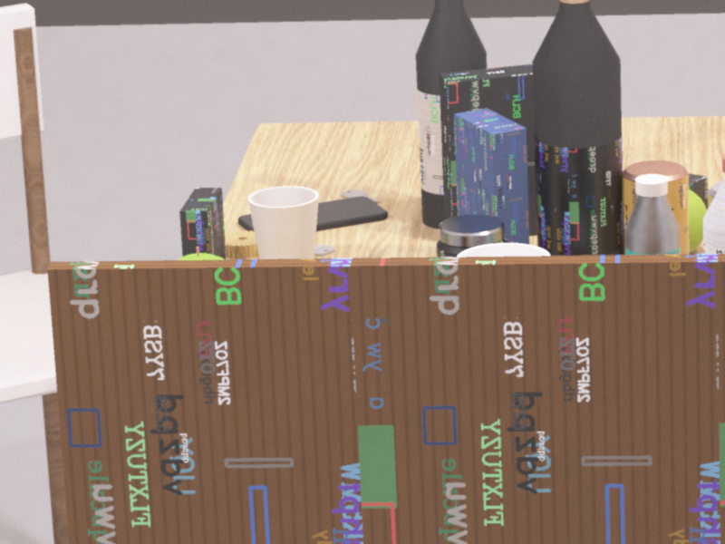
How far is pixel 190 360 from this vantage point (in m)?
2.709

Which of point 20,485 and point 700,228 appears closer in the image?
point 700,228

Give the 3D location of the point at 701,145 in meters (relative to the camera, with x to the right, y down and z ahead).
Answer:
(0.392, -0.146, 3.750)

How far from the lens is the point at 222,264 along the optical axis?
268.8 centimetres

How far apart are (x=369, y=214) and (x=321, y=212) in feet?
0.178

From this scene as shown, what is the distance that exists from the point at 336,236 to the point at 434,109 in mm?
174

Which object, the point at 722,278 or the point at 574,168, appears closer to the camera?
the point at 722,278

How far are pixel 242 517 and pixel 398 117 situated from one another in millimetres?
4285

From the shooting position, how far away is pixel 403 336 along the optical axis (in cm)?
268.5

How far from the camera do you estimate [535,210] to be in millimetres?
3454

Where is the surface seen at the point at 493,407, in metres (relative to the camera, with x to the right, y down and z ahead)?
(0.109, 0.112, 2.698)

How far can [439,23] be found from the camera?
3439 millimetres

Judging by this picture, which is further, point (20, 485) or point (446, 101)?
point (20, 485)

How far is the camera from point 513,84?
3.405 meters

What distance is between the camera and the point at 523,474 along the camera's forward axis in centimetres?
271.5

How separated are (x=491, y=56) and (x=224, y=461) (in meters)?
4.764

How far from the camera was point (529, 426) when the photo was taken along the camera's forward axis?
270.0cm
